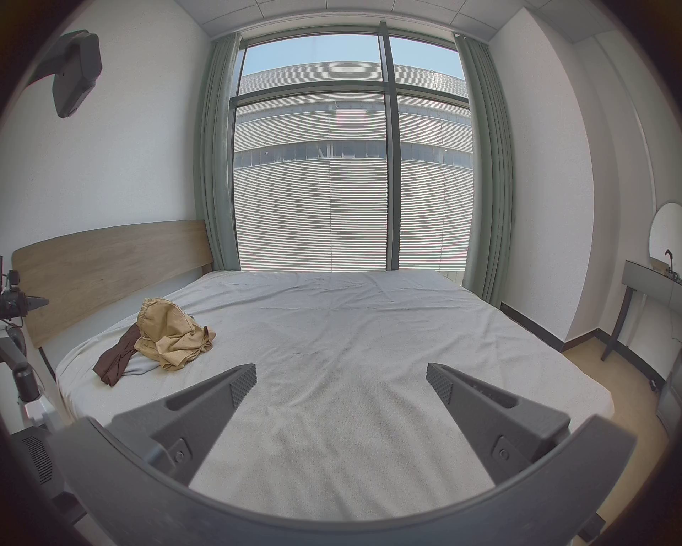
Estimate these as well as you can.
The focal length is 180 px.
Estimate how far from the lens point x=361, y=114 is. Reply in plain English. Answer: Point x=361, y=114 is at a depth of 51.3 inches.
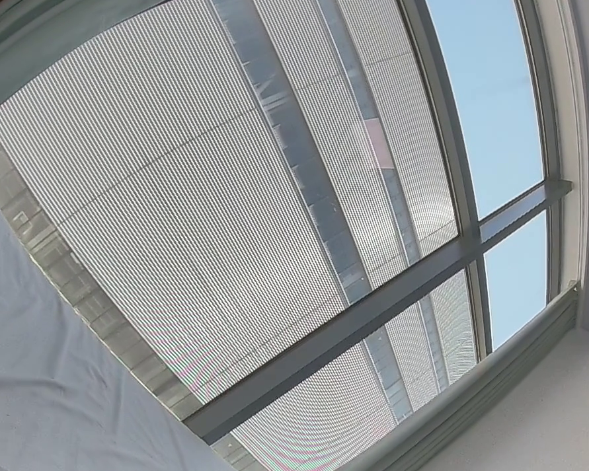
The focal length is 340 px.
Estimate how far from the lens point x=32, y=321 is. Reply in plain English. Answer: Point x=32, y=321 is at a depth of 26.5 inches.
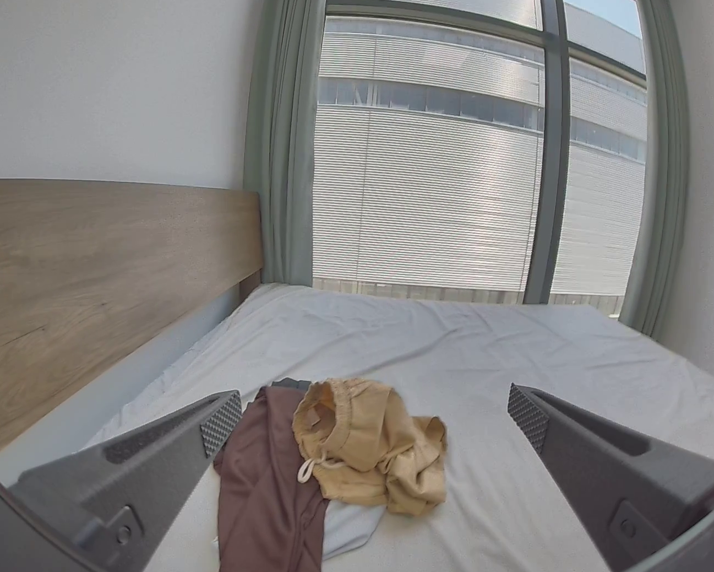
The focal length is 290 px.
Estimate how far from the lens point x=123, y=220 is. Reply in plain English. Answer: Point x=123, y=220 is at a depth of 21.1 inches.
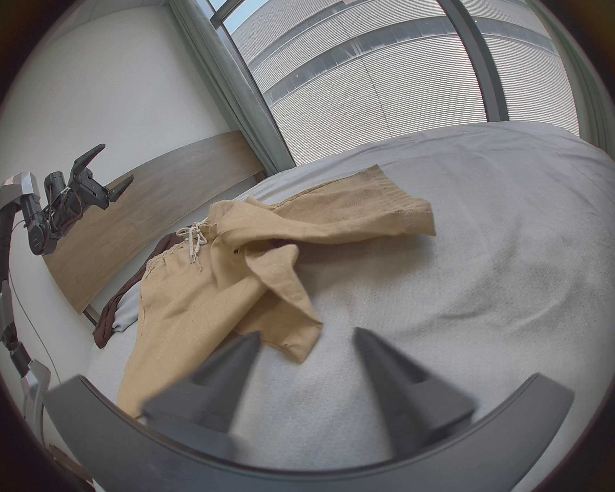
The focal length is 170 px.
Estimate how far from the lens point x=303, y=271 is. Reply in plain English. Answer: Point x=303, y=271 is at a depth of 5.0 inches.
